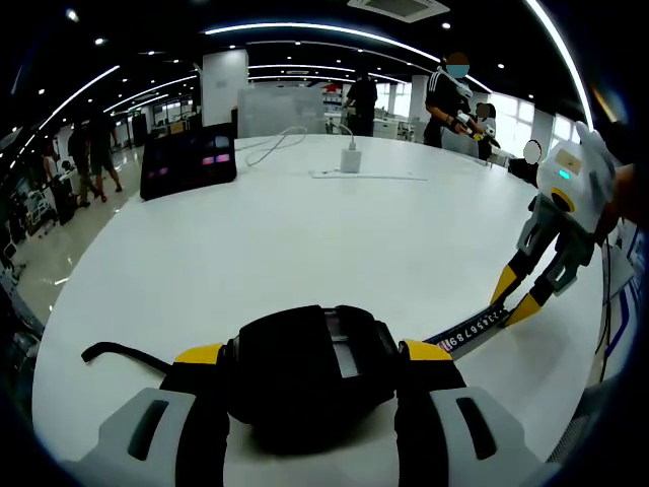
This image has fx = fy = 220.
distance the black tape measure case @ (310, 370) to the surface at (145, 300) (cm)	20.7
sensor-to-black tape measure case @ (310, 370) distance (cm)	6.4
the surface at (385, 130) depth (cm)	327.6
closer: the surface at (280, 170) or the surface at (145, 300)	surface at (145, 300)
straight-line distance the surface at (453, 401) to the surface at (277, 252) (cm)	22.0
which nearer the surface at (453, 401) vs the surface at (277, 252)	surface at (453, 401)
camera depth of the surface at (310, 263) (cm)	22.8
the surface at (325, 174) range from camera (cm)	45.6
